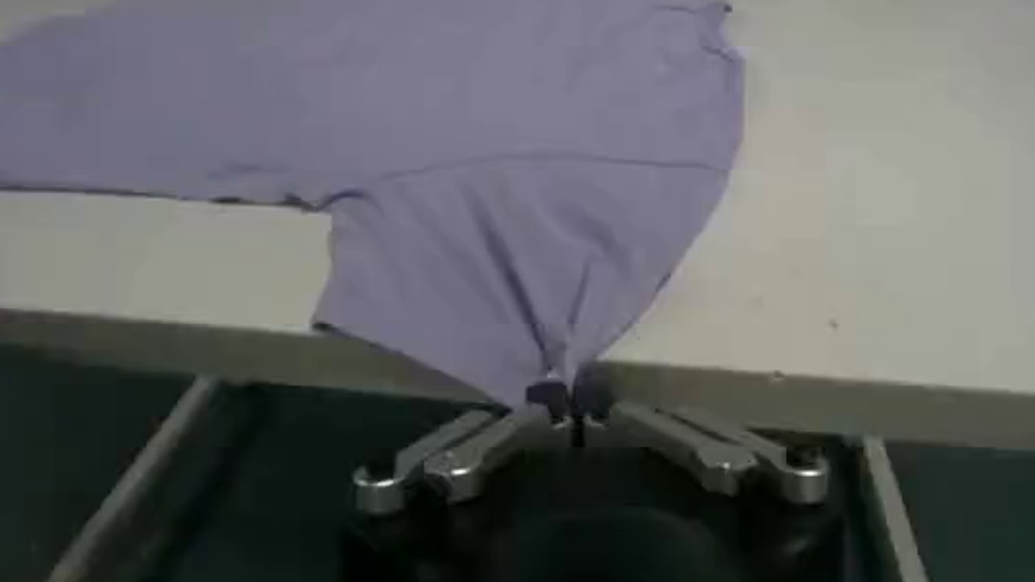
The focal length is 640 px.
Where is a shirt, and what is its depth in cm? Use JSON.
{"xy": [453, 105], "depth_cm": 40.4}
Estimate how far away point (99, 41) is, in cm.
51.6
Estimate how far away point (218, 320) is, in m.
0.260
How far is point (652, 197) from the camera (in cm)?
31.5
